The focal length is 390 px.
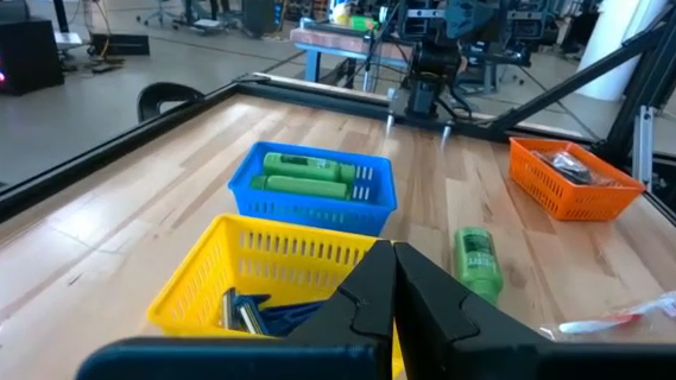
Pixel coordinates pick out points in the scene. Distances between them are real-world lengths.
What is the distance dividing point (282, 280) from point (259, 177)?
0.429 feet

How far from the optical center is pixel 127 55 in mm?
4177

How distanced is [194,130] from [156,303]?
44.8 cm

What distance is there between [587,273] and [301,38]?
178.1 centimetres

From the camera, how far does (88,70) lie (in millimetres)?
3681

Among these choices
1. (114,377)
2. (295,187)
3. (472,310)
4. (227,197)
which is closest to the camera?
(114,377)

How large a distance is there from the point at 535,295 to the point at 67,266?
0.423m

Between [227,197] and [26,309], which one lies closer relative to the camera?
[26,309]

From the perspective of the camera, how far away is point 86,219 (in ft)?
1.285

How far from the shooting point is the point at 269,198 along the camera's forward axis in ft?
1.177

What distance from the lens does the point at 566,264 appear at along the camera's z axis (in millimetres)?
411

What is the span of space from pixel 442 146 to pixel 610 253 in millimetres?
327

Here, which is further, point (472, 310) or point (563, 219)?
point (563, 219)

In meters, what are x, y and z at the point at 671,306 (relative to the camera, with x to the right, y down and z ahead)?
(0.327, 0.115, 0.354)

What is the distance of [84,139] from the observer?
249.1cm

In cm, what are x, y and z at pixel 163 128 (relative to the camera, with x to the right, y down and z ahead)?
(-26.4, -9.2, 59.8)

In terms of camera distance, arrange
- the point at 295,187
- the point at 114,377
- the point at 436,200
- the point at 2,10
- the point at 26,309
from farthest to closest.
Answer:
the point at 2,10, the point at 436,200, the point at 295,187, the point at 26,309, the point at 114,377

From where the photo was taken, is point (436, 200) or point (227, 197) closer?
point (227, 197)

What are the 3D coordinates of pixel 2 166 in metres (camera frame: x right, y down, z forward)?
(-1.760, -0.120, 2.100)

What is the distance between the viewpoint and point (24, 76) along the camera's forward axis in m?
3.056

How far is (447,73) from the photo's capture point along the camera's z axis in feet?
2.250

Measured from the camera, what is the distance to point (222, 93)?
77.0 centimetres

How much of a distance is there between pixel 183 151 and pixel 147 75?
3.789 metres
